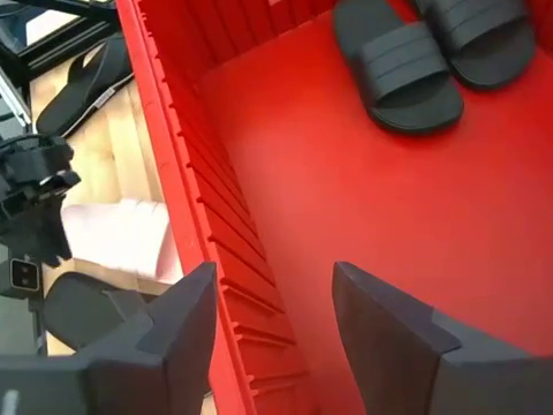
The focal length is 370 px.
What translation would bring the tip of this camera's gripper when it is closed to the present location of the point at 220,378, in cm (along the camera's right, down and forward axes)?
(-3.3, 7.8, 10.0)

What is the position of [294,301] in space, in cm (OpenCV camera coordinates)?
(1.8, 10.2, 40.8)

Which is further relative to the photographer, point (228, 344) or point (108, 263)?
point (108, 263)

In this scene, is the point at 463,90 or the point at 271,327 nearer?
the point at 271,327

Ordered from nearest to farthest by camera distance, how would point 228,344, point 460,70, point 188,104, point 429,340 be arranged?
point 429,340, point 228,344, point 188,104, point 460,70

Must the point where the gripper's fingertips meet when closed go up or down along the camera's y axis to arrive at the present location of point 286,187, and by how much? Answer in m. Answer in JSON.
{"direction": "up", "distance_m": 0.044}

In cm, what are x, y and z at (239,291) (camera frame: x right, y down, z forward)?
(-2.8, 6.1, 27.2)

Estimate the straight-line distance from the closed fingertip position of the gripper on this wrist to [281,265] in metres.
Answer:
0.32

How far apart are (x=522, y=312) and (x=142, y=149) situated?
1.661 feet

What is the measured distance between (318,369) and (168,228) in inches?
9.56

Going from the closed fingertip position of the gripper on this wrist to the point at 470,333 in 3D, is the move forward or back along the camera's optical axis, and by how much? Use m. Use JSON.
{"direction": "back", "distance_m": 0.042}

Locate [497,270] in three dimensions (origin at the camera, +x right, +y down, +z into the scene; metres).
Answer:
(0.213, 0.061, 0.379)

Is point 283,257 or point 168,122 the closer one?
point 168,122

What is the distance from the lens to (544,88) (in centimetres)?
43.8

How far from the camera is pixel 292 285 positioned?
0.41 m

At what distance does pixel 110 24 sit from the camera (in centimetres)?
66.7

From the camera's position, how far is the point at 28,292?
476mm

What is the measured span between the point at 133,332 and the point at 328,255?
0.37m

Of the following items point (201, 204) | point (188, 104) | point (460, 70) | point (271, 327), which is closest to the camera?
point (201, 204)

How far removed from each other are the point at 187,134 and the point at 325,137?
0.708 feet

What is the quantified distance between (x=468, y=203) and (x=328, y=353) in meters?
0.21

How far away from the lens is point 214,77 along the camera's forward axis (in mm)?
560

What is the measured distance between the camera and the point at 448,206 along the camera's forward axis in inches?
16.22

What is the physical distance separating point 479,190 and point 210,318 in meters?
0.40

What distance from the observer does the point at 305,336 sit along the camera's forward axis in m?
0.39

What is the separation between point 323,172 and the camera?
1.512 ft

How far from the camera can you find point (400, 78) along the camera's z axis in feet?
1.39
